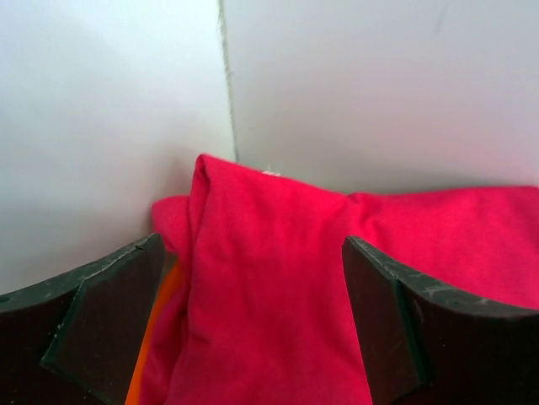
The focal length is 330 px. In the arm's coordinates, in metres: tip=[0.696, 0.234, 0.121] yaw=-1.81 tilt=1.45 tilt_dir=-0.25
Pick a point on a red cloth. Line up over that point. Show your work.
Red cloth: pixel (257, 329)
Spot straight below the gripper: (250, 272)
Error right in the picture ≈ 0.003 m
Error up in the picture ≈ -0.027 m
Picture right, in the arm's axes = (cos(yaw), sin(yaw)) = (cos(-1.81), sin(-1.81)) = (-0.237, -0.972)
Picture up, in the arm's axes = (-sin(yaw), cos(yaw)) = (0.972, -0.237)
Move = error right × picture right + error up × picture up = 0.003 × (-0.237, -0.972) + (-0.027) × (0.972, -0.237) = (-0.027, 0.003) m
Goal = tip + move = (0.696, 0.234) + (-0.027, 0.003) = (0.669, 0.237) m
Length of the move = √((-0.027)² + 0.003²) = 0.027 m
Lined up to begin with (within 0.02 m)? 0.027 ≥ 0.02, so no
